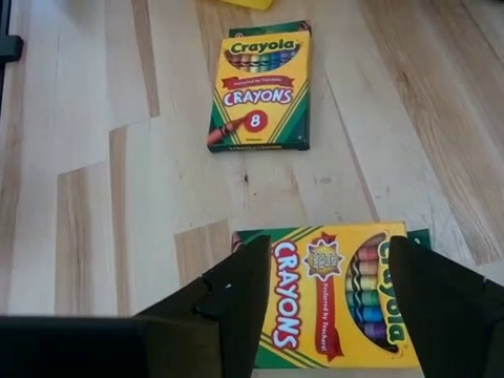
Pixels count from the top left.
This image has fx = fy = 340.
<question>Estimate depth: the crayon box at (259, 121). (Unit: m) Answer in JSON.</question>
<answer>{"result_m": 0.241}</answer>
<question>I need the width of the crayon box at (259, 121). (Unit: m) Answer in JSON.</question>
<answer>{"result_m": 0.071}</answer>
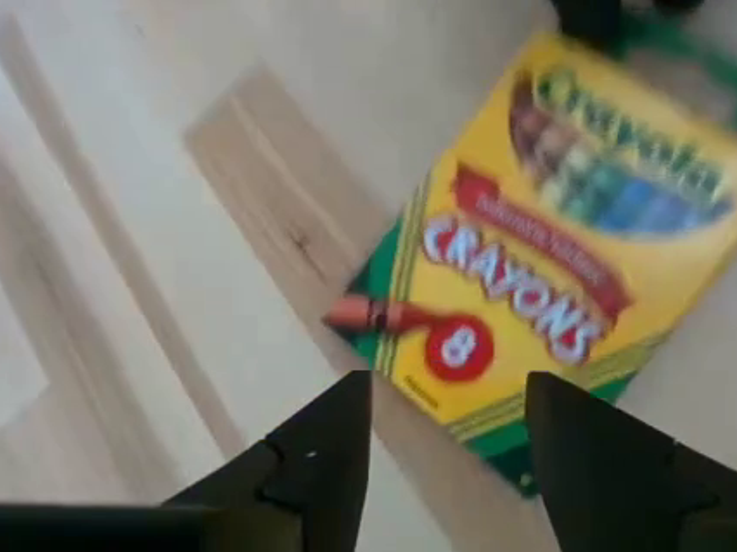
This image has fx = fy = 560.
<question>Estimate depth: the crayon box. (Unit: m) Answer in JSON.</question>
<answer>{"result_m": 0.145}</answer>
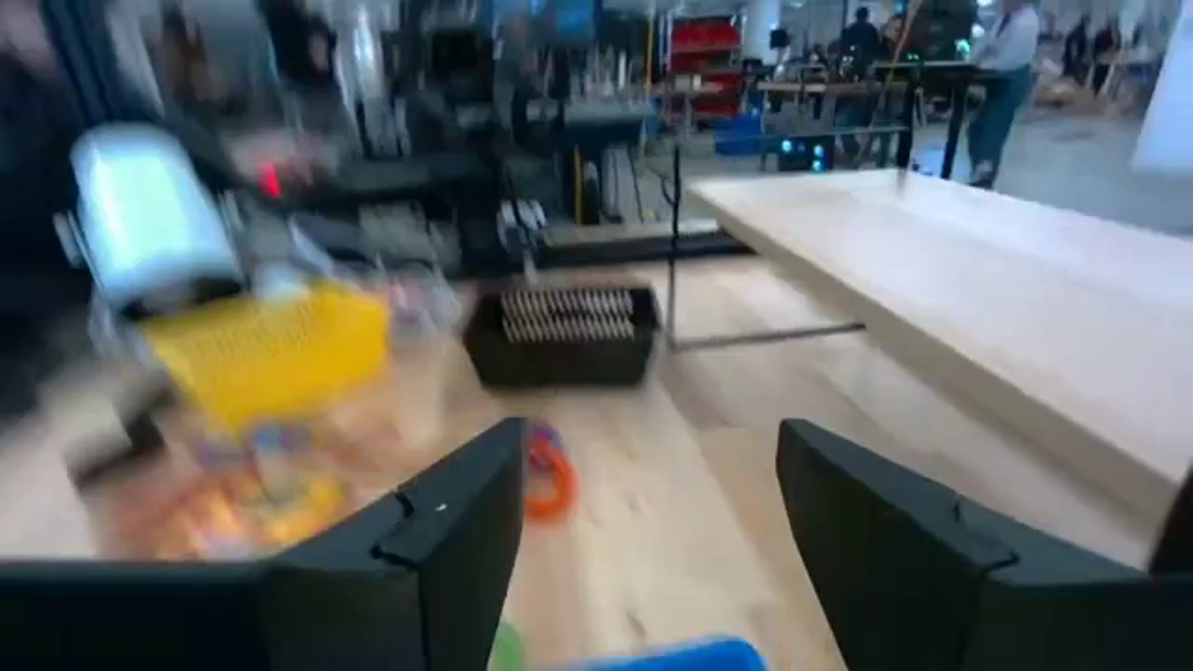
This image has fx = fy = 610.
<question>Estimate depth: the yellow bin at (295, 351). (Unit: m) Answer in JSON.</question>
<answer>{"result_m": 0.455}</answer>
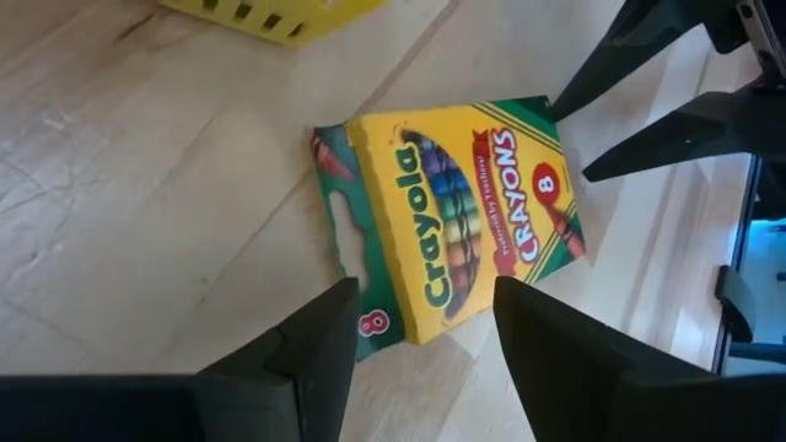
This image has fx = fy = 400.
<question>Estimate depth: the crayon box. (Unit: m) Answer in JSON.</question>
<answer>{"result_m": 0.130}</answer>
